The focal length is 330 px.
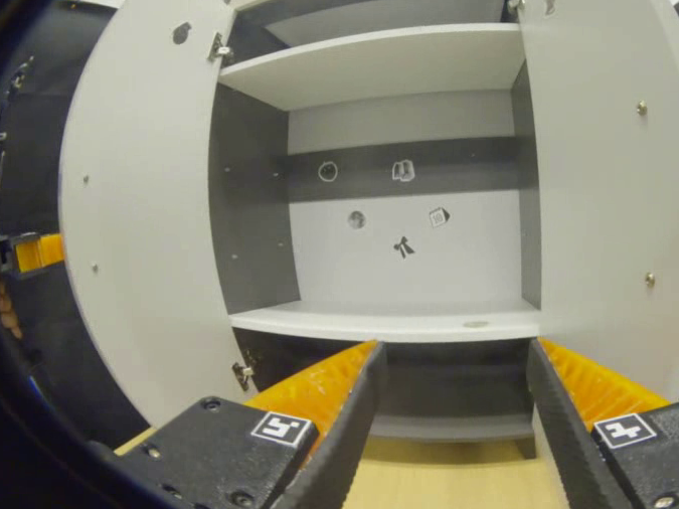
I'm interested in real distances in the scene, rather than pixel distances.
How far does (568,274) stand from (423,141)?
235 millimetres

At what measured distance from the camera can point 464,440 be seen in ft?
0.769

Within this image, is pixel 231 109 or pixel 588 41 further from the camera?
pixel 231 109

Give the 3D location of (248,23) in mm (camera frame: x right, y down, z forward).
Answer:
(-126, -257, 250)

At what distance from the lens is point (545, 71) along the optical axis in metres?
0.117

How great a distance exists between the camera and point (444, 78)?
0.252 meters

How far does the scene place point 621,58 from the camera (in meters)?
0.049

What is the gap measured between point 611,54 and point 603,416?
129 mm

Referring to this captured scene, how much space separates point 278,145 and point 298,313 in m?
0.206

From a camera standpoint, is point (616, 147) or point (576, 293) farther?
point (576, 293)

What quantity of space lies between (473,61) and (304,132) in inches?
8.24

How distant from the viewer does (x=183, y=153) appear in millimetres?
240

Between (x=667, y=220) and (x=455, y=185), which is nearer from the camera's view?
(x=667, y=220)

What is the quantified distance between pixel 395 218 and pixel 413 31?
21.3cm

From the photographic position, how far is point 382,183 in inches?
13.13

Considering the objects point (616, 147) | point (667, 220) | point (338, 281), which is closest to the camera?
point (667, 220)

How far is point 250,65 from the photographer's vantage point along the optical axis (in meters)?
0.231

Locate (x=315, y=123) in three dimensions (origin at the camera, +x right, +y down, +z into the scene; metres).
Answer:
(-0.037, -0.166, 0.346)

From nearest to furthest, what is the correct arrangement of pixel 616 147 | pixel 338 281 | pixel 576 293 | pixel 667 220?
1. pixel 667 220
2. pixel 616 147
3. pixel 576 293
4. pixel 338 281

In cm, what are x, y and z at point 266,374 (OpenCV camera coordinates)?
(-9.0, 14.5, 32.6)

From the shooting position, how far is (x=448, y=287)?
1.092 ft

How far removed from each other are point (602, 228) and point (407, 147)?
259 millimetres

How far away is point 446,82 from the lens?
261mm
